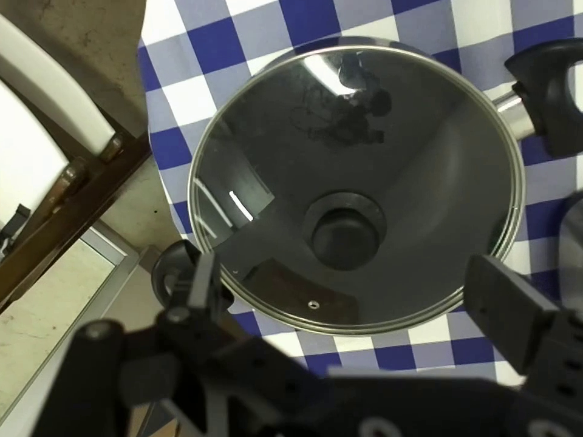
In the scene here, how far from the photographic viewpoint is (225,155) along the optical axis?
35.1cm

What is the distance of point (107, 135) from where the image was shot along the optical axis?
0.81 m

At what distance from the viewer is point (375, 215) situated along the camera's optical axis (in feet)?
1.01

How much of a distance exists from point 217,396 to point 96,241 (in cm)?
152.0

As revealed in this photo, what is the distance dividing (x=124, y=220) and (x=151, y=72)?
1127 mm

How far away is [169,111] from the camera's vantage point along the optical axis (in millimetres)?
443

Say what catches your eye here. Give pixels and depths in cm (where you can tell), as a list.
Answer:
- lid (356,167)
- knob (345,240): 31.3 cm

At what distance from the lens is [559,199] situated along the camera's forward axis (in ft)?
1.35

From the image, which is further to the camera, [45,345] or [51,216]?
[45,345]

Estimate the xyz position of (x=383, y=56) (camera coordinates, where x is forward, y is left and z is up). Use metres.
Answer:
(0.290, -0.058, 0.104)

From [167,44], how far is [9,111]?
1.321 feet

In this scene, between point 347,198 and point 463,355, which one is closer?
point 347,198

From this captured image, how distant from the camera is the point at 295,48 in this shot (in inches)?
14.38

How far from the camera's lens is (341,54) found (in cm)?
29.5

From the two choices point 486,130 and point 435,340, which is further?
point 435,340

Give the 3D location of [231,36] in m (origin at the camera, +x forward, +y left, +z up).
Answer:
(0.406, 0.055, 0.167)

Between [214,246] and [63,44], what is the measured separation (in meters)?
1.10

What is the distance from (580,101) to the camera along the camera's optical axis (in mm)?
382
